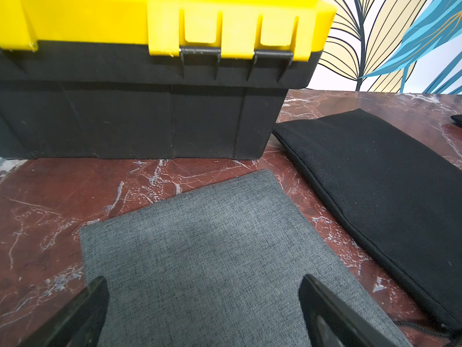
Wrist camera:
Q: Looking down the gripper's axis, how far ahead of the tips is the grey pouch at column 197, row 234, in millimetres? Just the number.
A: 81
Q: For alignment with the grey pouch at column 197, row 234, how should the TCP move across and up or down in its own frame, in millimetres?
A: 6 to the left and 47 down
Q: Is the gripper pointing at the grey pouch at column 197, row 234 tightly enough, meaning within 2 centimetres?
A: no
